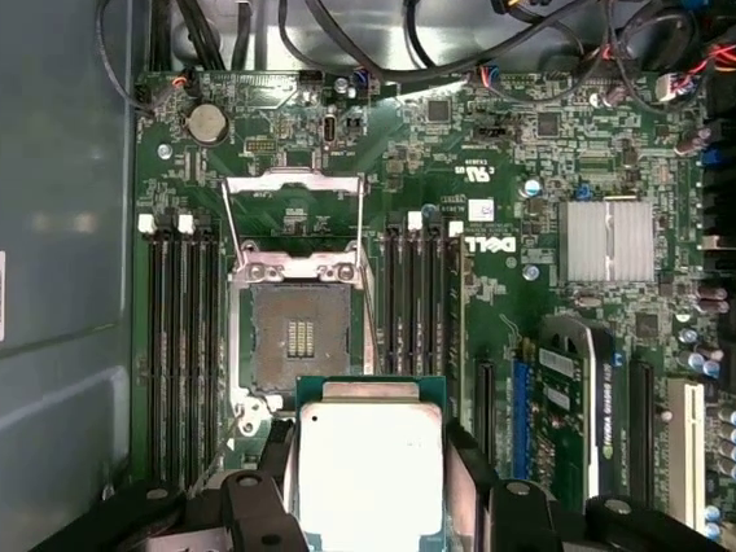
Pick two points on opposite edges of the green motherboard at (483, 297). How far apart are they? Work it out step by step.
Real size ~ 29.7 cm
Opposite edges: (134, 289), (696, 302)
Apparent size = sqrt((696 - 134)**2 + (302 - 289)**2) = 562 px
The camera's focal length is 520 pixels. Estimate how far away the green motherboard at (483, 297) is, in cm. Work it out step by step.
Depth = focal length * real size / apparent size = 520 * 29.7 / 562 = 27.5 cm
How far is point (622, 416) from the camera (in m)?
0.27
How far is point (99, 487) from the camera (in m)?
0.25
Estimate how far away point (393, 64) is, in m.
0.29
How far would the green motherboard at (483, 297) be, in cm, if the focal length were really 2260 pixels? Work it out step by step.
Depth = focal length * real size / apparent size = 2260 * 29.7 / 562 = 119.4 cm
